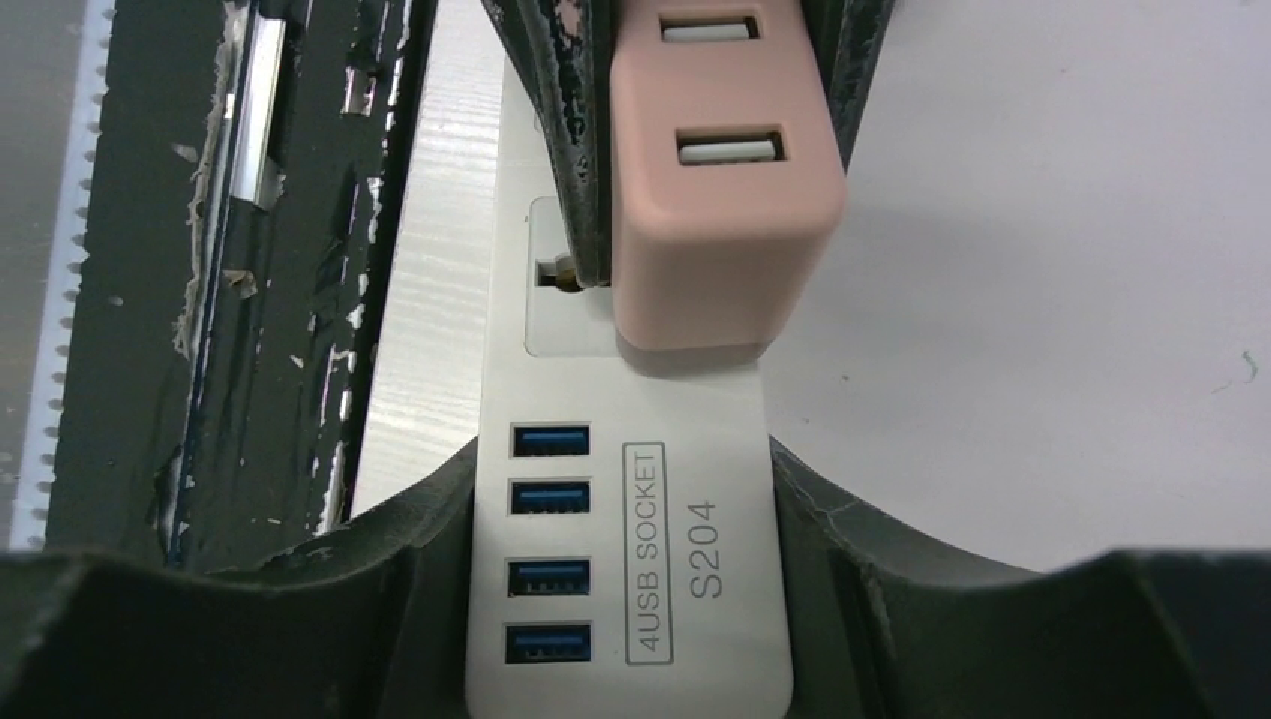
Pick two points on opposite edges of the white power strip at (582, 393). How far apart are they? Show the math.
Physical size: about 4.7 cm
Endpoints: (483, 393), (760, 393)
Size in pixels = 760 - 483 = 277 px
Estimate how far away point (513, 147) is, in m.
0.127
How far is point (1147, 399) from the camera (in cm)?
22.4
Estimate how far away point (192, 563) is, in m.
0.249
